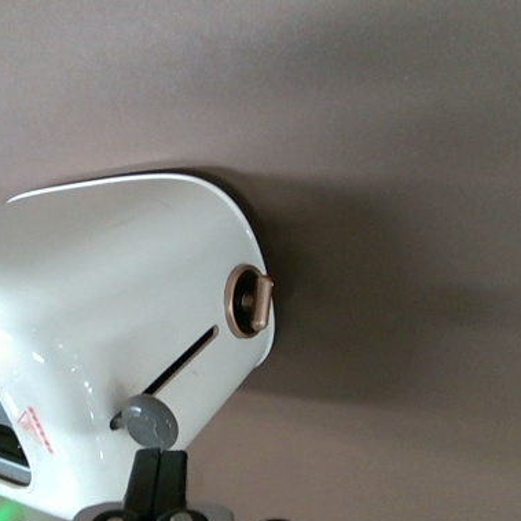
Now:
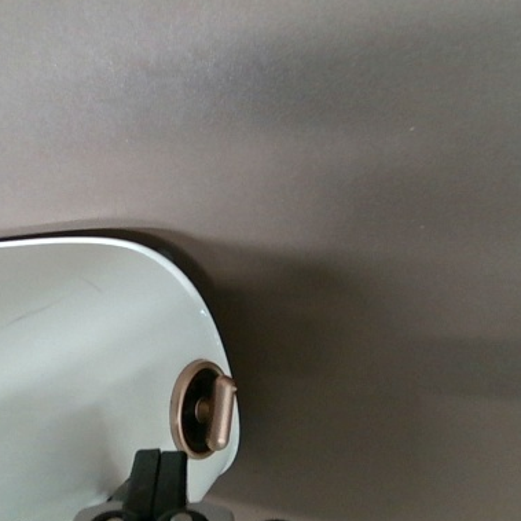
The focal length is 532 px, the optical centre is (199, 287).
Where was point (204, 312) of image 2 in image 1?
[246, 228]
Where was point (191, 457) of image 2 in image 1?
[239, 335]
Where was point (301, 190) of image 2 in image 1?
[323, 129]
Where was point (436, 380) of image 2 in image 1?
[427, 275]
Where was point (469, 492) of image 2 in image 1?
[454, 366]
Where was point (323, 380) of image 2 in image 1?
[341, 282]
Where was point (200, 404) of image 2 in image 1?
[245, 297]
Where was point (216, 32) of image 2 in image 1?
[257, 7]
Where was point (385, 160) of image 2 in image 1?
[386, 103]
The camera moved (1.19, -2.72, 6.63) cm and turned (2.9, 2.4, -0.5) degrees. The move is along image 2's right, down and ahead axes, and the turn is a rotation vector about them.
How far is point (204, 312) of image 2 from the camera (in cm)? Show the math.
Same point in image 1: (246, 228)
Lens distortion: small
Without the rotation = (246, 228) rotated by (-2.9, -2.4, 0.5) degrees = (224, 256)
Parallax in y = 256 - 312 = -56 px
Pixels from centre = 256 - 287 = -31 px
Depth = (focal length · move down - pixels from centre · move ahead) / parallax = (532 · (-2.72) - (-31) · 6.63) / (-56) = (-1447.04 - (-205.53)) / (-56) = -1241.51 / (-56) = 22.2 cm
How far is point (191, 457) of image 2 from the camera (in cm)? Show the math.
Same point in image 1: (239, 335)
Lens distortion: small
Without the rotation = (239, 335) rotated by (-2.9, -2.4, 0.5) degrees = (216, 362)
Parallax in y = 362 - 457 = -95 px
Pixels from centre = 362 - 287 = 75 px
Depth = (focal length · move down - pixels from centre · move ahead) / parallax = (532 · (-2.72) - 75 · 6.63) / (-95) = (-1447.04 - 497.25) / (-95) = -1944.29 / (-95) = 20.5 cm
